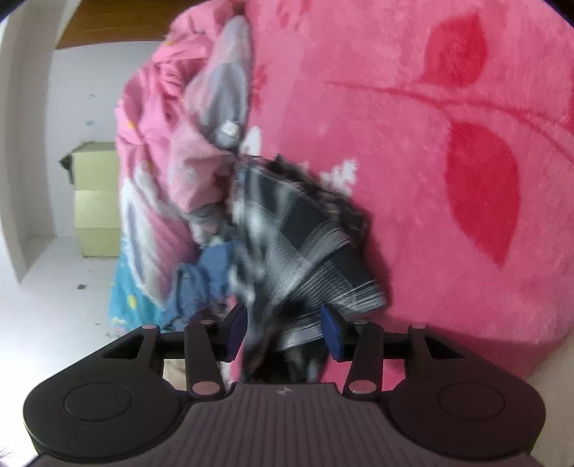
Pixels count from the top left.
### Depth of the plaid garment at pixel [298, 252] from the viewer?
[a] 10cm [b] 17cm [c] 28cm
b

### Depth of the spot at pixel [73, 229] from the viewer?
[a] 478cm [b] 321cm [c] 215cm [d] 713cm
c

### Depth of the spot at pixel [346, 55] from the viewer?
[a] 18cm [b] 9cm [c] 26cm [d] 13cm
a

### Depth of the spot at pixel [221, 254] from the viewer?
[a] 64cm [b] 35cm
a

